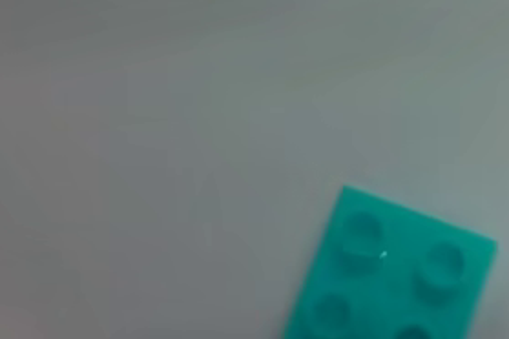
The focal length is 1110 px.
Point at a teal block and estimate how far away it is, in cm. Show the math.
Pixel: (384, 312)
Opposite edges: (313, 266), (468, 323)
Size in pixels = sqrt((468 - 313)^2 + (323 - 266)^2) = 165 px
True size: about 3.0 cm
Distance = focal length * true size / size in pixels = 1110 * 3.0 / 165 = 20.2 cm
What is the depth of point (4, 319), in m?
0.212
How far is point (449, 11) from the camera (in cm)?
22.2
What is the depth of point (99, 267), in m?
0.213
